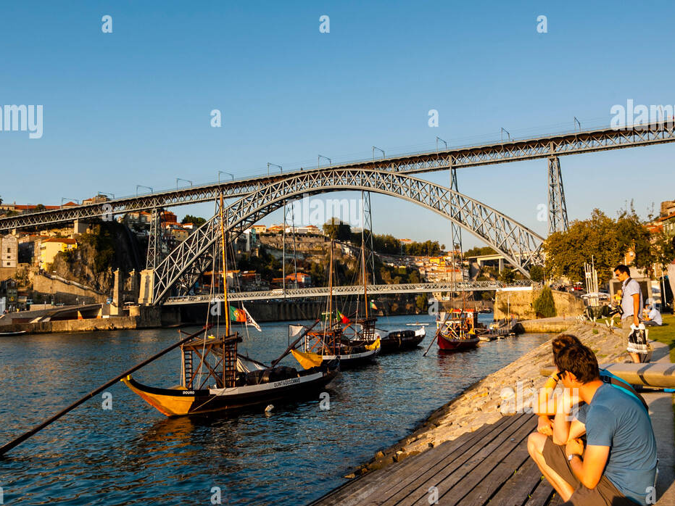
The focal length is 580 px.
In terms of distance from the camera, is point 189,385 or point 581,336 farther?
point 581,336

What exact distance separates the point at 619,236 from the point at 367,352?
21.0m

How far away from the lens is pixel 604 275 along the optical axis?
4393 centimetres

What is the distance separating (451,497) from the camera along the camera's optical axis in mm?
5844

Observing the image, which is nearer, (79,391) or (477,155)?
(79,391)

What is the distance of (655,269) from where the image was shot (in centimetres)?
6007

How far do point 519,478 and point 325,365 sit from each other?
1687 centimetres

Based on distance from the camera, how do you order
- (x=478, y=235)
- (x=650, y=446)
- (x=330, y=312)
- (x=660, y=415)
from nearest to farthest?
1. (x=650, y=446)
2. (x=660, y=415)
3. (x=330, y=312)
4. (x=478, y=235)

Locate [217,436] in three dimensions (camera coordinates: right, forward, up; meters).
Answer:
(-3.24, 15.56, -4.97)

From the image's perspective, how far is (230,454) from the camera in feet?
44.7

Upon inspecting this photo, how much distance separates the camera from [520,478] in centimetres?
599

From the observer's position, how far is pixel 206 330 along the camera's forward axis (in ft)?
58.7

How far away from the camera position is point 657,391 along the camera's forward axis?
8504 mm

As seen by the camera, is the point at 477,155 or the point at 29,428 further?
the point at 477,155

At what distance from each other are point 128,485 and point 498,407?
24.9ft

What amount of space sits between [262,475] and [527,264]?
52594 mm

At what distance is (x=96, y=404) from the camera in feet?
69.1

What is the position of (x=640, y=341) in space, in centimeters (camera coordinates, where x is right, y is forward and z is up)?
(540, 1041, -158)

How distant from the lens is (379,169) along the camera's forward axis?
6702 centimetres

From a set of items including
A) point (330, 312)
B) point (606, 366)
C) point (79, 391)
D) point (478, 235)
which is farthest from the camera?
point (478, 235)

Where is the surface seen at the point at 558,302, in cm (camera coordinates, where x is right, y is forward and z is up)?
(2188, 5762, -491)

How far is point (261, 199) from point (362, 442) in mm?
60963

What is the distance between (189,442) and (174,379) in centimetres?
1328
